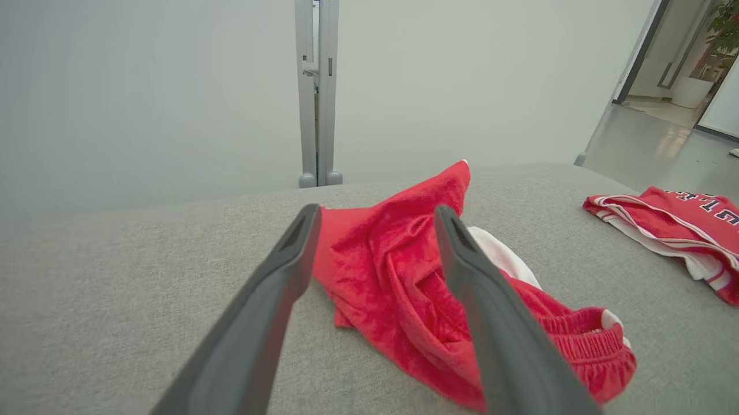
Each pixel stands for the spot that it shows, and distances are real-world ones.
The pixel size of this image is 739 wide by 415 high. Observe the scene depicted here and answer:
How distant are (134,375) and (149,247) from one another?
0.13 m

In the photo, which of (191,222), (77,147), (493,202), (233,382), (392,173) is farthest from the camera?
(392,173)

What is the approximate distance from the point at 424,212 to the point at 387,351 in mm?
107

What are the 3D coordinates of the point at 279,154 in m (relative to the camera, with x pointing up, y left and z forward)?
(0.100, 0.207, 0.641)

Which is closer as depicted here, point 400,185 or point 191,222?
point 191,222

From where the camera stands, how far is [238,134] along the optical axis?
58.7 cm

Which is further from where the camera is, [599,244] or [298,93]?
[298,93]

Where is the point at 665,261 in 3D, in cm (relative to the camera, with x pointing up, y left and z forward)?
(-7.6, -34.6, 31.2)

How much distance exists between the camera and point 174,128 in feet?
1.76

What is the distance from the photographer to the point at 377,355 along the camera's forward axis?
0.19 meters

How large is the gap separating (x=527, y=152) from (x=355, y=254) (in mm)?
919

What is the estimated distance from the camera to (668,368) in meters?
0.20

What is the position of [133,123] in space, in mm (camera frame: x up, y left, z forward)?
(139, 443, 510)

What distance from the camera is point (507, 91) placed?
77.2 cm

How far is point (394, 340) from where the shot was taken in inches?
7.49

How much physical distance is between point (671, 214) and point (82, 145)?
95.4 cm

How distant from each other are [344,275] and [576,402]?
161 mm

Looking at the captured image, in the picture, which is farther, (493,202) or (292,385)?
(493,202)

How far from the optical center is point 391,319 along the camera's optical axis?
0.641 feet

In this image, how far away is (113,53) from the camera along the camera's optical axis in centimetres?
44.6

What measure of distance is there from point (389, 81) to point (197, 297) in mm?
578

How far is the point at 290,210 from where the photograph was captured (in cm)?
33.8

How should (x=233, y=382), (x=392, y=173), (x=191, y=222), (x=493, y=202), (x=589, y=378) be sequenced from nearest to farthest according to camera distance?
1. (x=233, y=382)
2. (x=589, y=378)
3. (x=191, y=222)
4. (x=493, y=202)
5. (x=392, y=173)
